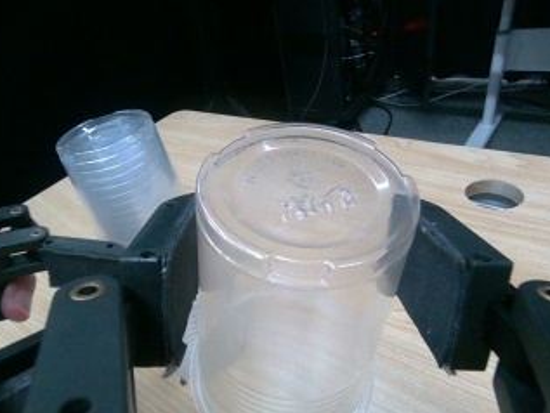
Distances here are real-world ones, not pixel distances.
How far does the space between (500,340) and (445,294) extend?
0.040 ft

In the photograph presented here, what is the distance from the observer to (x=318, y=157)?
0.092m

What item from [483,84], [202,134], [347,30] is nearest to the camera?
[202,134]

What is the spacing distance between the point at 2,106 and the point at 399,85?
1833 mm

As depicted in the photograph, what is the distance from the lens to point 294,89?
1629mm

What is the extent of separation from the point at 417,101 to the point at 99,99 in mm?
1493

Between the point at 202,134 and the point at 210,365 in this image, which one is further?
the point at 202,134

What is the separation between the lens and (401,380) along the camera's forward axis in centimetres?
24.9

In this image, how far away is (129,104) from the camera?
132.4 centimetres

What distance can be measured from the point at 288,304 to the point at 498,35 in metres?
1.666

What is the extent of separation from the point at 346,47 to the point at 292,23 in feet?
1.149

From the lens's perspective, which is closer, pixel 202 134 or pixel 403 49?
pixel 202 134

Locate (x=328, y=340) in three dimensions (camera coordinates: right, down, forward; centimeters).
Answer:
(1.2, 2.9, 8.2)

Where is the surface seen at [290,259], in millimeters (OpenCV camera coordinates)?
(3, 10, 71)

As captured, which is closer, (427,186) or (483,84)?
(427,186)

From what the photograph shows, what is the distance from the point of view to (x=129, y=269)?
68 mm

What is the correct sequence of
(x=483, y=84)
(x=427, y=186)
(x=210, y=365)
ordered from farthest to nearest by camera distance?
(x=483, y=84) → (x=427, y=186) → (x=210, y=365)

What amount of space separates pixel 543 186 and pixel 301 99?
1.348m

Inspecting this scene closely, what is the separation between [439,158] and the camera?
1.455 ft

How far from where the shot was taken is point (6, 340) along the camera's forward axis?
0.324 meters

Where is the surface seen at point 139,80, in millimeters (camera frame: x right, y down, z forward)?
(-490, -455, 1340)

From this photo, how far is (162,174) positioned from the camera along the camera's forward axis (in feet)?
0.651

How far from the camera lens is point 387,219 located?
8.0 cm
